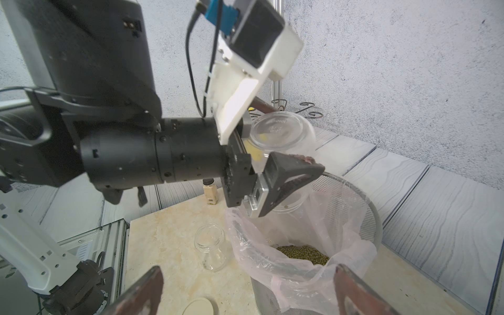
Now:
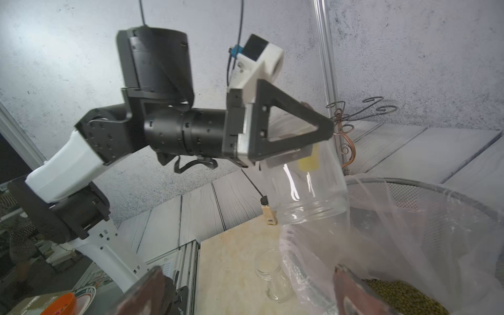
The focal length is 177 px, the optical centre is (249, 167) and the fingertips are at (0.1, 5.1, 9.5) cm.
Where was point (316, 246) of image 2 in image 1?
[254, 219]
